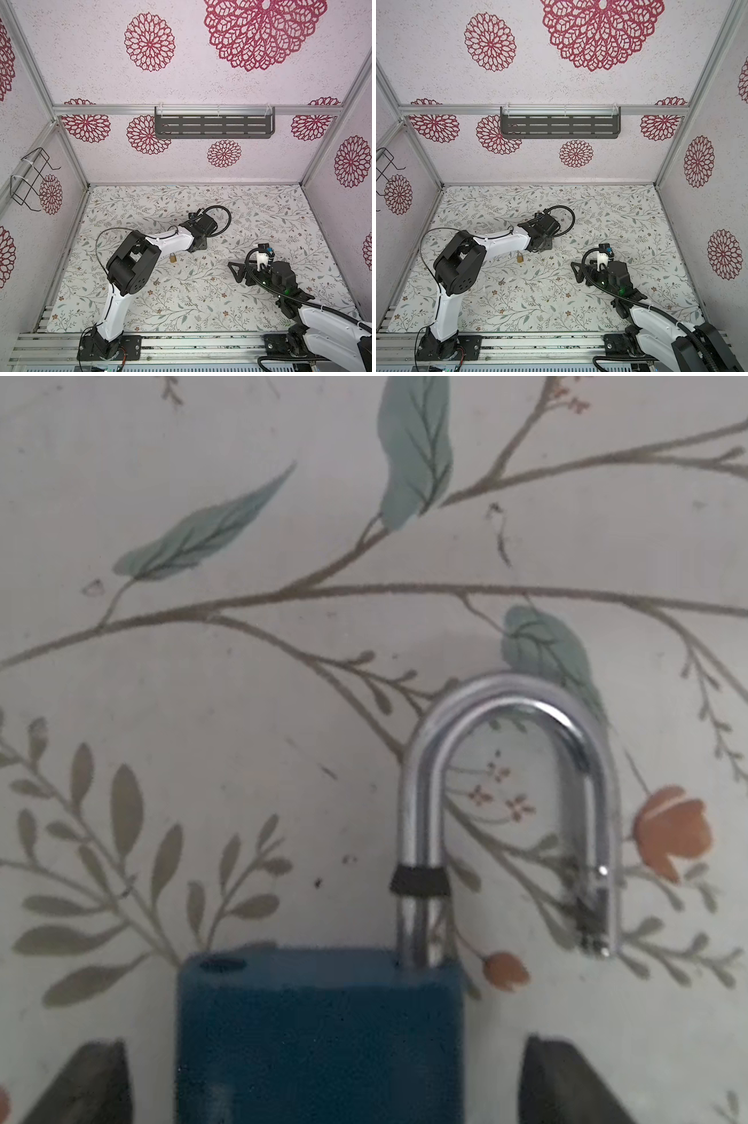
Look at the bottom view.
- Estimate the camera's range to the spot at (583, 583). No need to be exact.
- 0.11 metres or so.
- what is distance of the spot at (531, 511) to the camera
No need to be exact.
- 0.11 metres, roughly.
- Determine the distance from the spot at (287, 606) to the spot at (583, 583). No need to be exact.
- Just about 0.04 metres.
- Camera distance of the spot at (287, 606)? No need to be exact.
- That's 0.11 metres.
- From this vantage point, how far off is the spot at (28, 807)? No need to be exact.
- Roughly 0.11 metres from the viewpoint.
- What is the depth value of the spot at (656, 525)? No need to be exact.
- About 0.11 metres.
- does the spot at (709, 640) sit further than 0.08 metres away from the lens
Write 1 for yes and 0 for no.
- 1
